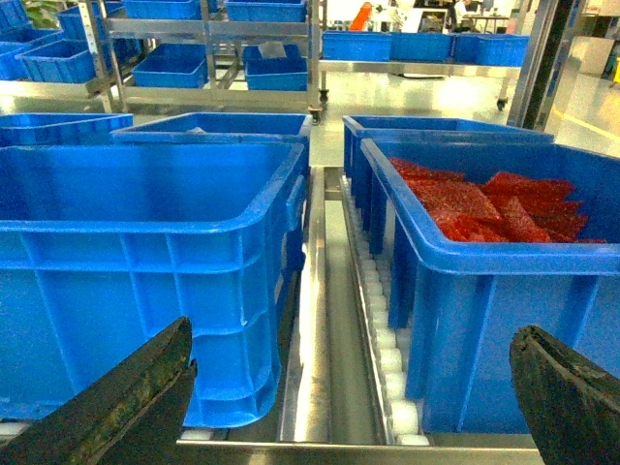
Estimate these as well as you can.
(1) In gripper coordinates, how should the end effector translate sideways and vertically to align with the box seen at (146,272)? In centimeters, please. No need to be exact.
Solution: To center the box seen at (146,272) on the tool axis, the gripper moves 12 centimeters to the left and 7 centimeters down.
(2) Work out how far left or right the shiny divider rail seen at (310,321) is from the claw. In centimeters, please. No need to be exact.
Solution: The left/right displacement of the shiny divider rail seen at (310,321) relative to the tool tip is 2 centimeters to the left.
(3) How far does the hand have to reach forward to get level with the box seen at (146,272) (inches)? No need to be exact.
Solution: The forward offset of the box seen at (146,272) from the gripper's fingertips along the approach axis is 5 inches.
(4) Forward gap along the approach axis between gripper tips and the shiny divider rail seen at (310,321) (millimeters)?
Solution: The axial distance from the jaws to the shiny divider rail seen at (310,321) is 268 millimeters.
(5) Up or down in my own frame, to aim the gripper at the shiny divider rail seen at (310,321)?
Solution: To aim directly at the shiny divider rail seen at (310,321), the end effector must shift, in its own frame, down.
